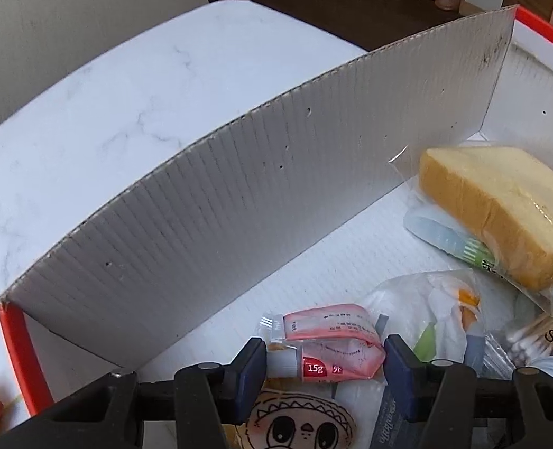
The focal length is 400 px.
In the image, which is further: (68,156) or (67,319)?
(68,156)

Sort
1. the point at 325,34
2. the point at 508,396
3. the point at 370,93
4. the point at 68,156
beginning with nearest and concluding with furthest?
the point at 508,396, the point at 370,93, the point at 68,156, the point at 325,34

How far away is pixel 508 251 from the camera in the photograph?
14.0cm

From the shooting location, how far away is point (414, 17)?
61.69 inches

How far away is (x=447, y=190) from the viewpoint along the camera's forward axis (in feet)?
0.584

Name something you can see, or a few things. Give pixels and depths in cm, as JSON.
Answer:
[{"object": "white marble table", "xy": [80, 96], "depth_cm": 33.1}, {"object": "small pink tube", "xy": [334, 349], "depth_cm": 14.1}, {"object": "wrapped bread slice", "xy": [524, 212], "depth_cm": 13.7}]

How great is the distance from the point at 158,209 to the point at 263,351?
0.201 feet

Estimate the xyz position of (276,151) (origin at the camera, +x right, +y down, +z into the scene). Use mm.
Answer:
(0, -27, 147)

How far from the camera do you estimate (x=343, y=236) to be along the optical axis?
21.5 centimetres

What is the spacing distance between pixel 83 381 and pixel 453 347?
139 millimetres

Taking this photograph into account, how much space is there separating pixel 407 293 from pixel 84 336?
0.132m

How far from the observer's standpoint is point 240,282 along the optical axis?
0.196 m

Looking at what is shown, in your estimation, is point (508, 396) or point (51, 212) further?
point (51, 212)

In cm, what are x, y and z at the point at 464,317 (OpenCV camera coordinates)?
(7.2, 3.6, 13.7)

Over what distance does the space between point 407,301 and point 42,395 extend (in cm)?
13.5

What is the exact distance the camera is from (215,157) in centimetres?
13.1

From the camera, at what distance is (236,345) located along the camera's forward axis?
0.631 feet

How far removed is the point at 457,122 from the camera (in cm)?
21.4
